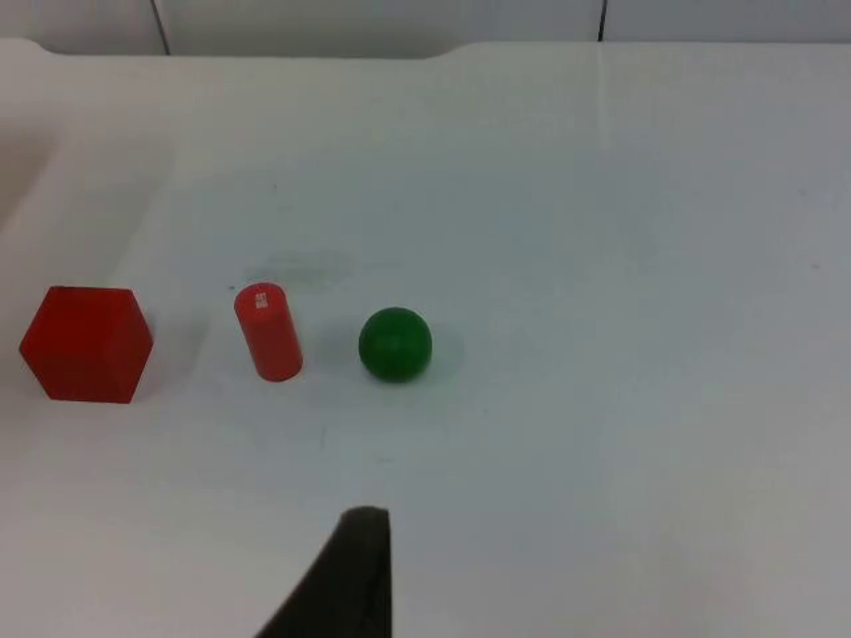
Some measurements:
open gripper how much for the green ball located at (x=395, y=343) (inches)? 1.7 inches.
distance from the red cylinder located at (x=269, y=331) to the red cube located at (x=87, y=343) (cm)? 9.9 centimeters.
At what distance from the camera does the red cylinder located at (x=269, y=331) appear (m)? 0.452 meters.
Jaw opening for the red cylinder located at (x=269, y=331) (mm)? 29 millimeters.
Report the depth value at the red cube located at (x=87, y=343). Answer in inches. 17.7 inches.
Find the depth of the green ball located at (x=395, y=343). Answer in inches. 18.1 inches.
